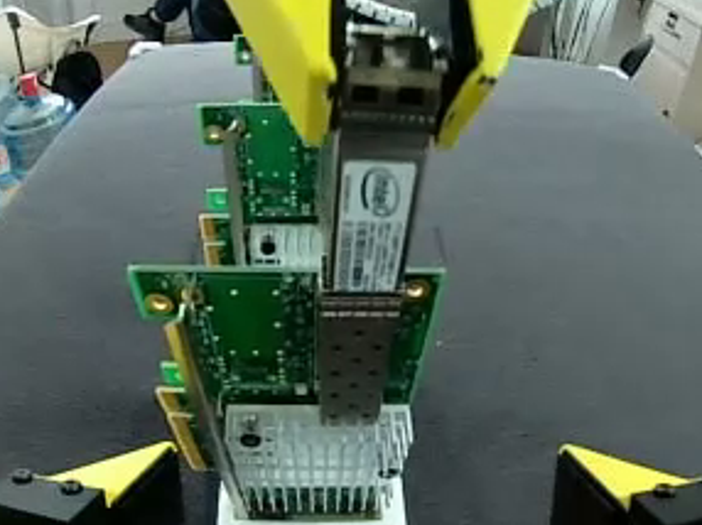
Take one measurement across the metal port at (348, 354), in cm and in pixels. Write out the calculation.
Actual span ≈ 1.4 cm
Edges: (317, 353), (389, 357)
Apparent span = √((389 - 317)² + (357 - 353)²) = 72 px
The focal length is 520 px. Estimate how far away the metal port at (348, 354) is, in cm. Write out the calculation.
Distance = focal length · actual span / apparent span = 520 · 1.4 / 72 = 10.1 cm
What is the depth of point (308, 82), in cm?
6.9
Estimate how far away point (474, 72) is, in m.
0.072
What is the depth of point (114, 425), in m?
0.226
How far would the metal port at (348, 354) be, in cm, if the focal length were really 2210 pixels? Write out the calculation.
Distance = focal length · actual span / apparent span = 2210 · 1.4 / 72 = 43.0 cm
